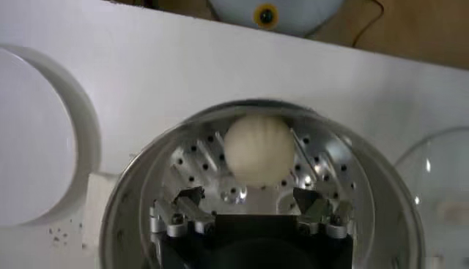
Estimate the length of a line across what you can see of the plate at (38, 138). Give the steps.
Real size ~ 25.6 cm
Edge pixels: (38, 72), (38, 216)
Apparent size = 216 - 72 = 144 px
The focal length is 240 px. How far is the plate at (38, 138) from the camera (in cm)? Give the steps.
Distance = focal length * real size / apparent size = 240 * 25.6 / 144 = 42.7 cm
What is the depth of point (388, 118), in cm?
40.9
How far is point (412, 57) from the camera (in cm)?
108.3
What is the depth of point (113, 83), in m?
0.41
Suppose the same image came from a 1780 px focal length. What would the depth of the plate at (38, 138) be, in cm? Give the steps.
Distance = focal length * real size / apparent size = 1780 * 25.6 / 144 = 316.4 cm
